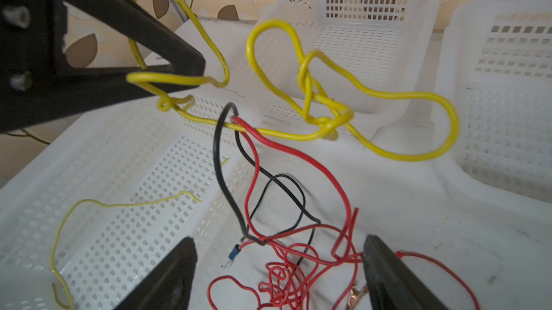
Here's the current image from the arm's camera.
Q1. What's the camera depth reading for the small metal clip at x=356, y=295?
A1. 227 mm

Q2. Is the small metal clip at x=356, y=295 to the gripper's left or to its right?
A2. right

